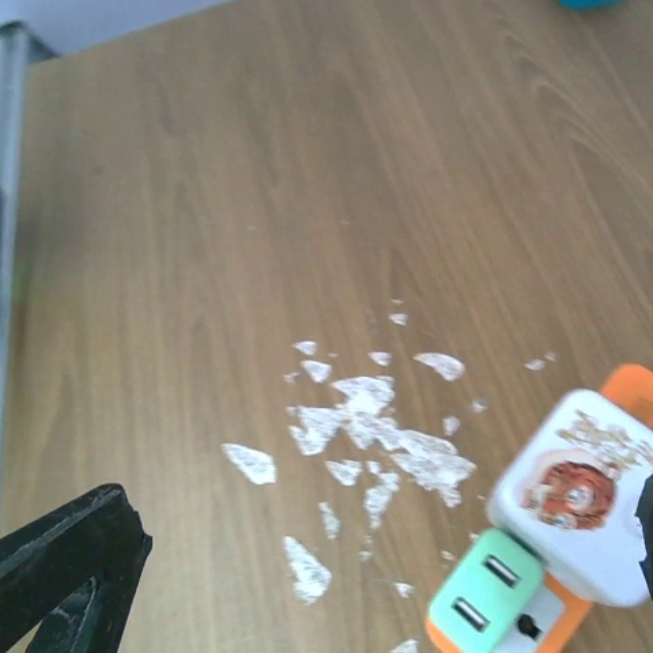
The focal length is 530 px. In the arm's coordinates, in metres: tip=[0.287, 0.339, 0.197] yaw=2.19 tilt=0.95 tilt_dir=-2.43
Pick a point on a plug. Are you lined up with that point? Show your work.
Plug: at (478, 604)
Going straight down, the gripper lands at: (439, 571)
Error right in the picture: about 0.016 m
Error up in the picture: about -0.015 m
Picture right, in the arm's axes = (cos(yaw), sin(yaw)) = (cos(2.19), sin(2.19)) = (-0.580, 0.814)
Picture up, in the arm's axes = (-sin(yaw), cos(yaw)) = (-0.814, -0.580)
Move = error right * picture right + error up * picture up = 0.016 * (-0.580, 0.814) + (-0.015) * (-0.814, -0.580) = (0.003, 0.022) m
Target = tip + move = (0.287, 0.339) + (0.003, 0.022) = (0.290, 0.361) m
Distance to move = sqrt(0.003^2 + 0.022^2) = 0.022 m
Lined up (within 0.02 m)? 0.022 >= 0.02, so no
